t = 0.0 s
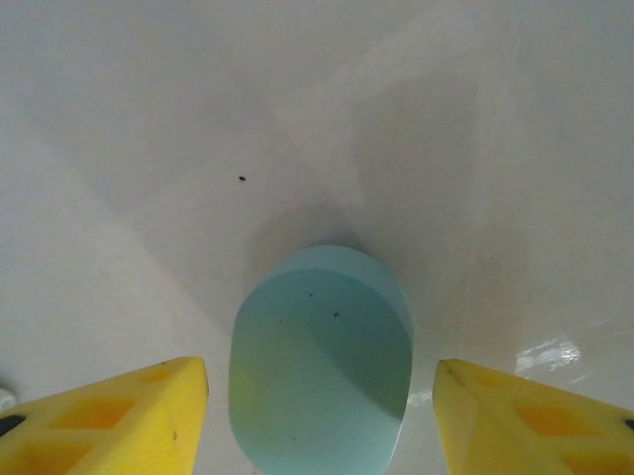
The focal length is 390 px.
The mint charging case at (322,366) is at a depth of 0.08 metres.
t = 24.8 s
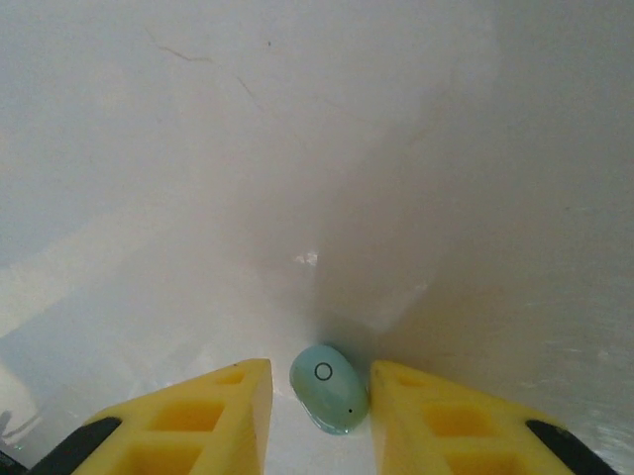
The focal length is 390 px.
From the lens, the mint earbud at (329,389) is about 0.09 metres away.
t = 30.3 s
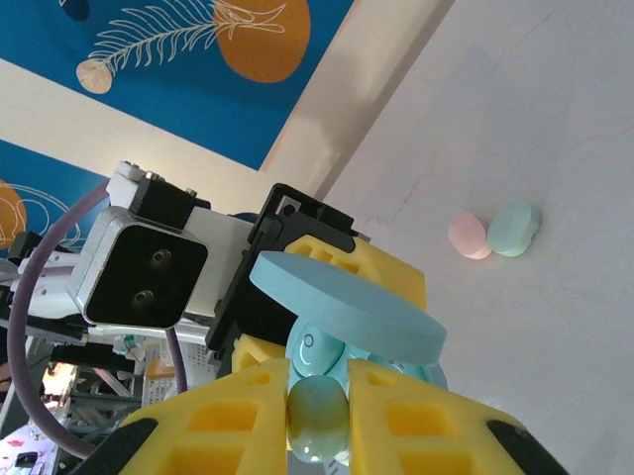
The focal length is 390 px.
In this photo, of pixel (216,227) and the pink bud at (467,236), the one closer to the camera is pixel (216,227).
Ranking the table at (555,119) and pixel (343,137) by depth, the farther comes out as pixel (343,137).
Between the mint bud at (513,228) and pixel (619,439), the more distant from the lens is the mint bud at (513,228).
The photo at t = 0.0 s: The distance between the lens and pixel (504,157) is 0.09 metres.
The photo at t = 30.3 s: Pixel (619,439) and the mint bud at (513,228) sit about 0.20 metres from each other.
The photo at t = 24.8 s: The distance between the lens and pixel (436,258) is 0.07 metres.
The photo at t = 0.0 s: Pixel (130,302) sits 0.12 metres from the camera.
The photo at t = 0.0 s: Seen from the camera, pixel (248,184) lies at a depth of 0.10 metres.
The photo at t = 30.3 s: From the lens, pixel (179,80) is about 0.64 metres away.
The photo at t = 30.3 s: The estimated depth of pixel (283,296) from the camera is 0.10 metres.
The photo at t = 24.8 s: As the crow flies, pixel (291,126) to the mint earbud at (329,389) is 0.06 metres.
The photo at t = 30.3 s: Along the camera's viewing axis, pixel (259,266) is 0.11 metres out.
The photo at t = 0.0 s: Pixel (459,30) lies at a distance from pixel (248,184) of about 0.06 metres.
